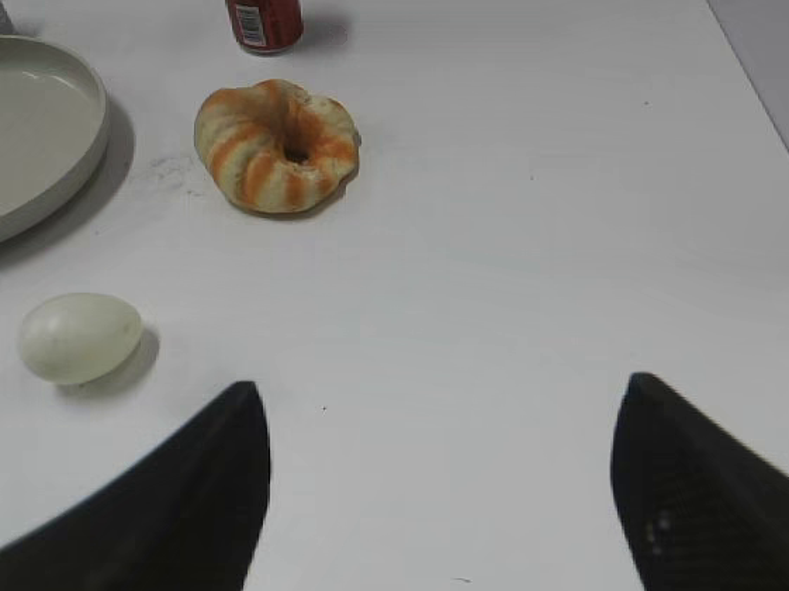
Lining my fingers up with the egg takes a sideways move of 17.1cm left.
